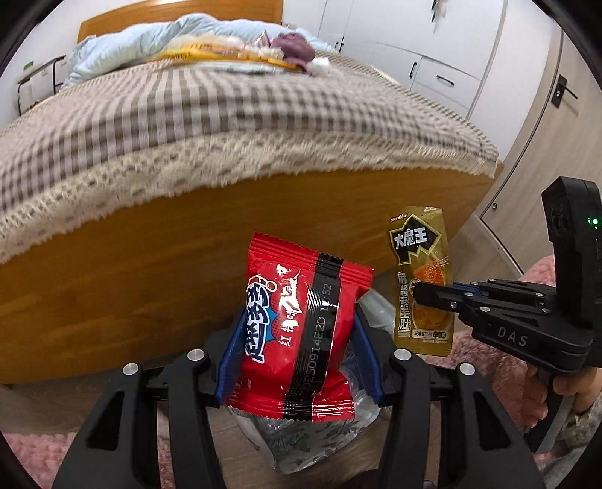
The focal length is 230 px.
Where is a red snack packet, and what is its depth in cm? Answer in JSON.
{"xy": [301, 292], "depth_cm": 11.0}
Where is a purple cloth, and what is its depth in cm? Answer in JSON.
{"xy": [293, 53], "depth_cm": 25.8}
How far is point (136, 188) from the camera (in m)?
0.12
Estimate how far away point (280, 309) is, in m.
0.10
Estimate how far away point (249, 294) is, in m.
0.11
